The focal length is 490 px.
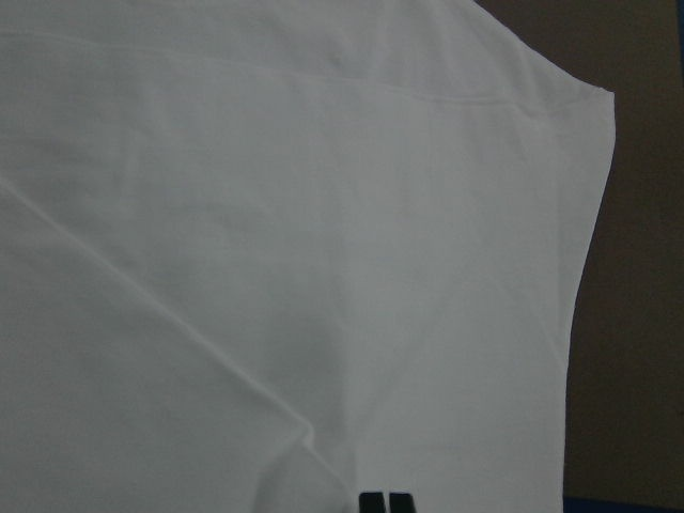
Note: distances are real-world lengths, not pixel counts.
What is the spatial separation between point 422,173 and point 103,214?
0.449 feet

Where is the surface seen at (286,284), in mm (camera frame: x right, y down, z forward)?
(-22, 12, 191)

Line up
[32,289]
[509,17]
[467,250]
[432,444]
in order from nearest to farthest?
[32,289] → [432,444] → [467,250] → [509,17]

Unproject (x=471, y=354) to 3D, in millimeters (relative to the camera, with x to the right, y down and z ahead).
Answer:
(56, 43, 214)

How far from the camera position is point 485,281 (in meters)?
0.228

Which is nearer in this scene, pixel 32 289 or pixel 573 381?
pixel 32 289

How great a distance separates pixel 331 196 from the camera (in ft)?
0.687

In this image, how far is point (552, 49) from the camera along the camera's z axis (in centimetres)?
29.9

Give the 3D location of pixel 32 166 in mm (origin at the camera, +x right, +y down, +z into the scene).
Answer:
(-105, -30, 167)

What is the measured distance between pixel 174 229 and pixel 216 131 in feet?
0.146

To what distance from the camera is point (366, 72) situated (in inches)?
9.28

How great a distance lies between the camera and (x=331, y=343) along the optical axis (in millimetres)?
191

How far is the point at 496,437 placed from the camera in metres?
0.207

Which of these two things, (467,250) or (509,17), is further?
(509,17)

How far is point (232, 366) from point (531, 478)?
13.4cm

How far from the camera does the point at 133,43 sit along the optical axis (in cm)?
19.4

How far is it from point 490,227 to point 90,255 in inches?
6.78

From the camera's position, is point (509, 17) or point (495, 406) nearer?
point (495, 406)

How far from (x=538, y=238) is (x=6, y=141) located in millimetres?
228

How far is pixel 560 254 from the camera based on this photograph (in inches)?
9.85

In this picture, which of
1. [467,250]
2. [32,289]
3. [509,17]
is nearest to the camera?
[32,289]

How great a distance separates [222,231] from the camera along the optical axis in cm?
18.7

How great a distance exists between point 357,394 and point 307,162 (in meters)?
0.097
